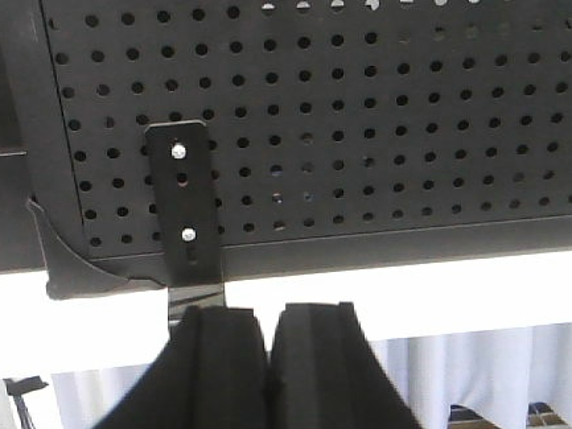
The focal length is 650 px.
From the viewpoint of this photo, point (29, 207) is thirty-two centimetres away.
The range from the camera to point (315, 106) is thirty-one centimetres.
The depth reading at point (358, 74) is thirty-one centimetres.
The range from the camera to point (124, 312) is thirty-four centimetres.
